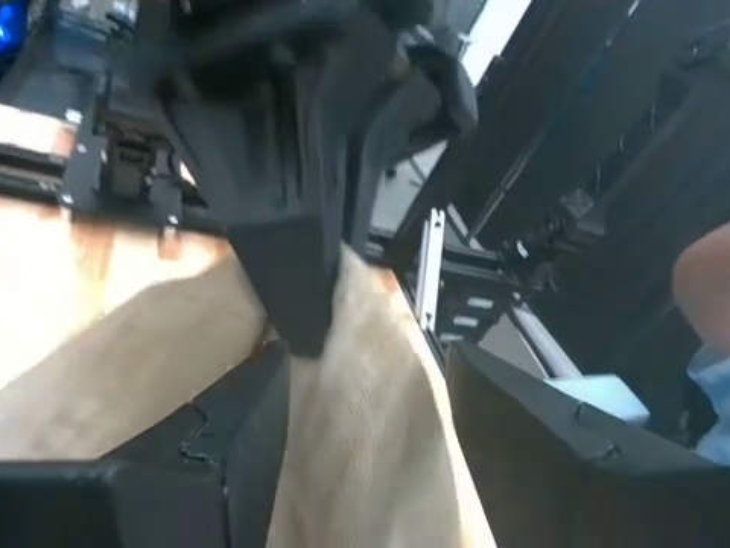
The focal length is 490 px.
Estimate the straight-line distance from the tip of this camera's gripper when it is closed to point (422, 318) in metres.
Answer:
0.531

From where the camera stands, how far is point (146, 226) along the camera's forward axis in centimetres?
53.7

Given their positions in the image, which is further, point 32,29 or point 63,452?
point 32,29

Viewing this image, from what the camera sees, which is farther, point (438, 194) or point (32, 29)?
point (32, 29)

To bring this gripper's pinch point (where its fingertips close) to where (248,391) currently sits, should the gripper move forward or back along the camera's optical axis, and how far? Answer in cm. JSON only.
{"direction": "back", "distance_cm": 3.3}

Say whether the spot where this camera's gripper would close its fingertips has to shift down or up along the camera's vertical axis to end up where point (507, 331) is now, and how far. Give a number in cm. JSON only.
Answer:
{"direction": "down", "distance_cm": 25.3}

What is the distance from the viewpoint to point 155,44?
0.095m

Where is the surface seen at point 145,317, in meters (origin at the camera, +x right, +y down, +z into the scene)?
(-0.054, 0.011, 0.117)

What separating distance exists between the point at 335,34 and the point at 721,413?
949 mm

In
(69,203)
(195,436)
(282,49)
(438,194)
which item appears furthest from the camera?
(438,194)

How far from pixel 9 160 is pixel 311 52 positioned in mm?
542

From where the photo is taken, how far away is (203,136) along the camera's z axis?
105mm

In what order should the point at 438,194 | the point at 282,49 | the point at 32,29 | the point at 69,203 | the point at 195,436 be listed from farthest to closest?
the point at 32,29, the point at 438,194, the point at 69,203, the point at 282,49, the point at 195,436

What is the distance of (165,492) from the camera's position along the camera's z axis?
41mm

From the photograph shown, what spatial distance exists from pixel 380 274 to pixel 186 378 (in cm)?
56.5

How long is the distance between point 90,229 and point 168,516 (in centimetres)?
53.5

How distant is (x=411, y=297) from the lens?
0.666 m

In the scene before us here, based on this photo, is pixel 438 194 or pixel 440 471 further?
pixel 438 194

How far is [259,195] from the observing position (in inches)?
4.36

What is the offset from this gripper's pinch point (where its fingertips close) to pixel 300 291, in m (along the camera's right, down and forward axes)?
(-0.017, -0.016, 0.007)

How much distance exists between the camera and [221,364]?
0.121 metres

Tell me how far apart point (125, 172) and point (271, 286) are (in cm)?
46.3

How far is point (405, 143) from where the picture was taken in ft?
0.548

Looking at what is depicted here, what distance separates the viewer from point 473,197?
3.015 metres

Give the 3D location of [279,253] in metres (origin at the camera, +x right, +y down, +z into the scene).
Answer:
(-0.020, -0.005, 0.114)

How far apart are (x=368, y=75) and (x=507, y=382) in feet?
0.257

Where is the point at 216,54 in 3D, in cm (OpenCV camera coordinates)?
(-2.9, -4.3, 9.3)
